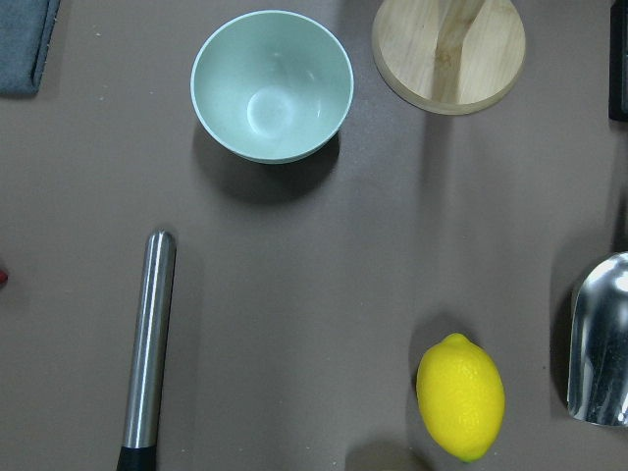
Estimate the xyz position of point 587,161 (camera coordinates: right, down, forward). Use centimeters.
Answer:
(25.7, -6.9, 42.7)

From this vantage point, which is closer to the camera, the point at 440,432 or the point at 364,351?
the point at 440,432

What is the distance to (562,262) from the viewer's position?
0.408 metres

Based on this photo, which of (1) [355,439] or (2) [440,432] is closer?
(2) [440,432]

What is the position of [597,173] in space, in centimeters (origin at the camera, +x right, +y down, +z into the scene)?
(26.5, -5.7, 42.5)

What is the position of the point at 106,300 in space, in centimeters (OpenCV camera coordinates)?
(-18.0, 5.8, 39.2)

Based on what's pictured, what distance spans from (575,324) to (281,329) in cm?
24.5

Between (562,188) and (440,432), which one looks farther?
(562,188)

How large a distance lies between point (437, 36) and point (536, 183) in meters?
0.169

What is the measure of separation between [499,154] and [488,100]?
0.172ft

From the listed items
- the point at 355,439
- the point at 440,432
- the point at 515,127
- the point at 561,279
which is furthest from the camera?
the point at 515,127

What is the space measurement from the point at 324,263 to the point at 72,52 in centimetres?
31.6

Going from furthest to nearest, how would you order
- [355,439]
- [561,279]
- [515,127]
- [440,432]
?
[515,127], [561,279], [355,439], [440,432]

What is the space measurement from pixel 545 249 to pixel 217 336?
0.301m

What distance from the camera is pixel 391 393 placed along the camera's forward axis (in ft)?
1.258

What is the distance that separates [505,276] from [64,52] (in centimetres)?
46.4

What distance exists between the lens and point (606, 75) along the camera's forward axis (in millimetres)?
445

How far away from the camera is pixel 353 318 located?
395 mm

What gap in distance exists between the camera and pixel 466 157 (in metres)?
0.425

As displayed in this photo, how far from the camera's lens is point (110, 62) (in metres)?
0.435

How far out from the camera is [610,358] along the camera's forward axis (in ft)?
1.230

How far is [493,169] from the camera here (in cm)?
42.4

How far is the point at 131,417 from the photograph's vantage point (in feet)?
1.156
